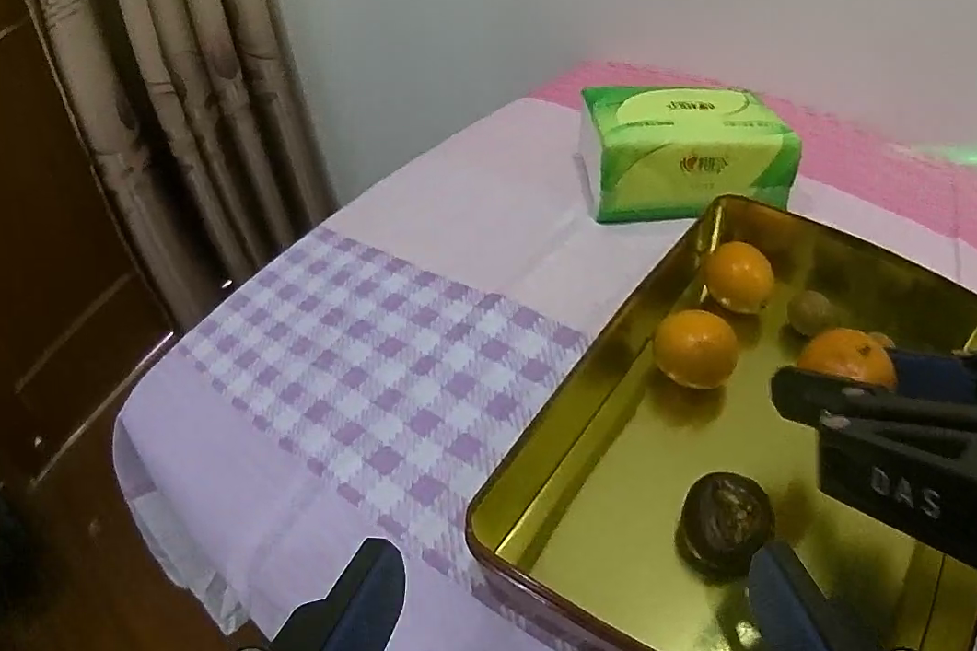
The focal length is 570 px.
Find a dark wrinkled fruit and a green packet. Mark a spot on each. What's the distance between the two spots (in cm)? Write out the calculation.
Dark wrinkled fruit: pixel (727, 518), depth ≈ 20.5 cm
Green packet: pixel (656, 153), depth ≈ 31.9 cm
Gap across the image ≈ 19.3 cm
Depth gap = 31.9 − 20.5 = 11.4 cm
Straight-line distance = √(gap across the image² + depth gap²) = √(19.3² + 11.4²) = 22.4 cm
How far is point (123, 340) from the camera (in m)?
0.924
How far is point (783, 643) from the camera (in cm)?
9.2
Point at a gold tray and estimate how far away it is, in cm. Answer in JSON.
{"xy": [574, 518], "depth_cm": 23.1}
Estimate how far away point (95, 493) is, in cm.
80.9
